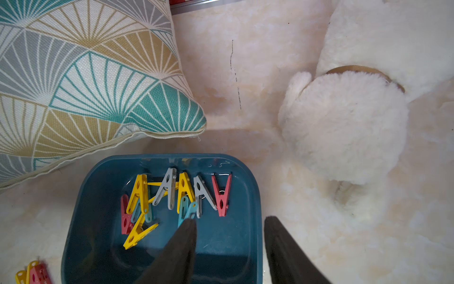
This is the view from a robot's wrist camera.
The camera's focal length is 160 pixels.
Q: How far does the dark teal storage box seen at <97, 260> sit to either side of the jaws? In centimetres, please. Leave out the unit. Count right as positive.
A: -19
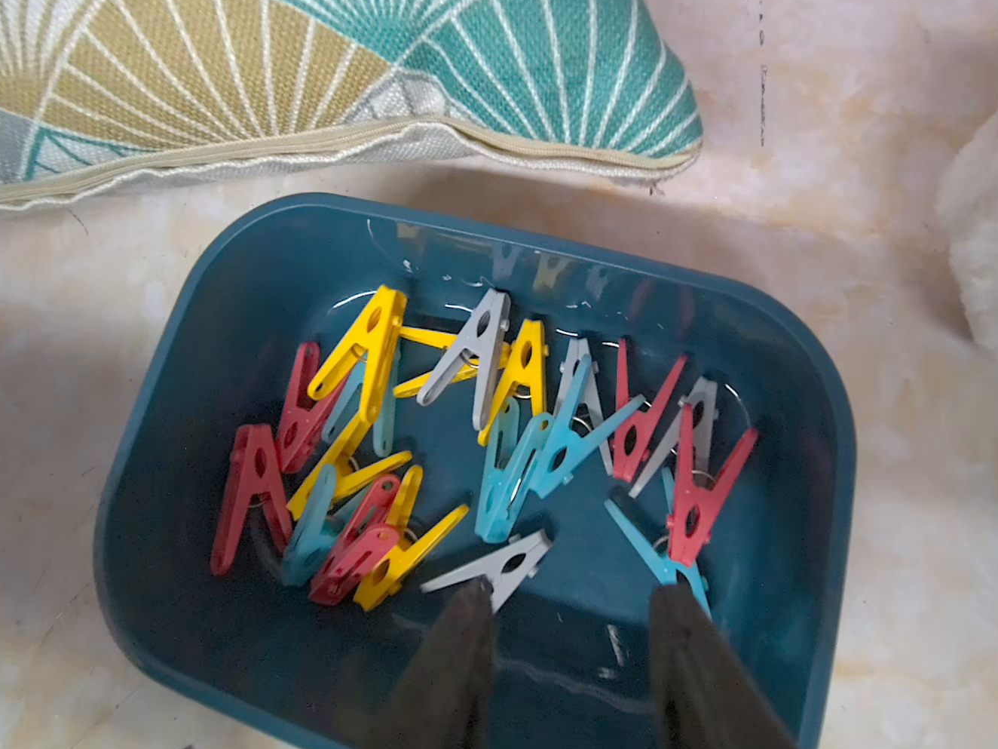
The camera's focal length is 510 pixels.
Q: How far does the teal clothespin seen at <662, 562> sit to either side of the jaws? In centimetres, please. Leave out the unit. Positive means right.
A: +4
